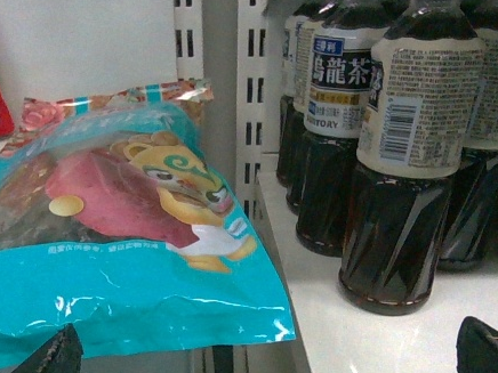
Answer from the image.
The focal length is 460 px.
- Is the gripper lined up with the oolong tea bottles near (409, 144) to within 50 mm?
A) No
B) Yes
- A
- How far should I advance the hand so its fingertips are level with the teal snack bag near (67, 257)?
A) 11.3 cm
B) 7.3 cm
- A
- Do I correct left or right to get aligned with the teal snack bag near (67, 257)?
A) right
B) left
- B
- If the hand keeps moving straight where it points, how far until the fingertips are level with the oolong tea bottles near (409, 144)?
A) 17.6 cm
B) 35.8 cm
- A
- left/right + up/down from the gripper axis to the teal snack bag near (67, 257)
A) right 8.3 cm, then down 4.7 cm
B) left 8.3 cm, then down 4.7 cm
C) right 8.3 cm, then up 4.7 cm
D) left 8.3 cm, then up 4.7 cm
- B
